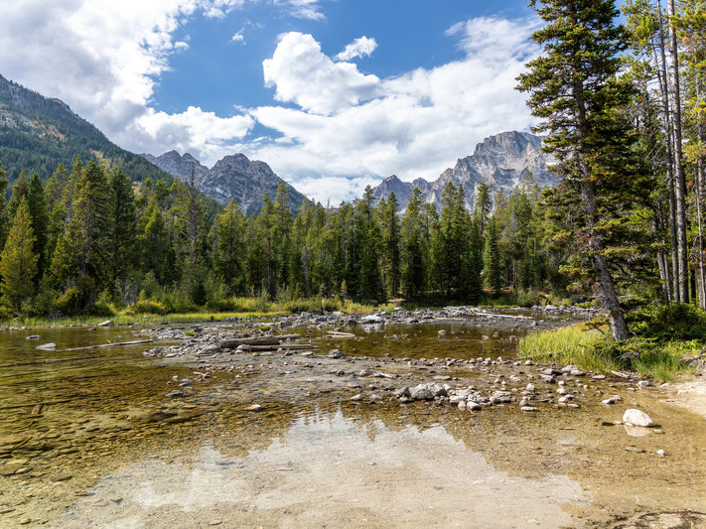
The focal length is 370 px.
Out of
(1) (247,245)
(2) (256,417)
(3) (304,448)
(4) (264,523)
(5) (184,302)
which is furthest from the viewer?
(1) (247,245)

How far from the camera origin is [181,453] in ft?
17.2

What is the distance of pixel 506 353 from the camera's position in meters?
14.8

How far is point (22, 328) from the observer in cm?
2676

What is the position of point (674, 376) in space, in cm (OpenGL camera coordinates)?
(812, -285, -971)

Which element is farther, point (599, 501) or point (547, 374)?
point (547, 374)

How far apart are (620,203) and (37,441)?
658 inches

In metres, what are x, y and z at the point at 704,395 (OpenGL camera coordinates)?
(7.54, -2.82, -8.28)

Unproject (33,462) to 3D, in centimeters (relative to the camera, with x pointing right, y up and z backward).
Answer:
(-434, -269, -476)

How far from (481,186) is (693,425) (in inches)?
3058

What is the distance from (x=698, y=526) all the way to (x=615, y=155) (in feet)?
38.1

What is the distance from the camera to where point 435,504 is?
3.86 m

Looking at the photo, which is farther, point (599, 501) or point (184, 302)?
point (184, 302)

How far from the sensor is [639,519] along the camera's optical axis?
11.7ft

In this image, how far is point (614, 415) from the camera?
7.08 meters

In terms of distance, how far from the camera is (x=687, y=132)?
782 inches

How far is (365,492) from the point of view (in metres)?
4.11

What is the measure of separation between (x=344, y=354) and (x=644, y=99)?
17.7m

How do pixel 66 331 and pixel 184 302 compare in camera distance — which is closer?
pixel 66 331

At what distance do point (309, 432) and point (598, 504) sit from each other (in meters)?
4.00

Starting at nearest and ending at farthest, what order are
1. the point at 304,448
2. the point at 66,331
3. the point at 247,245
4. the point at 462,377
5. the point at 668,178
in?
the point at 304,448, the point at 462,377, the point at 668,178, the point at 66,331, the point at 247,245

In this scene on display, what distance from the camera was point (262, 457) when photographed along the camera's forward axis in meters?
5.12

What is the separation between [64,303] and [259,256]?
92.7 ft
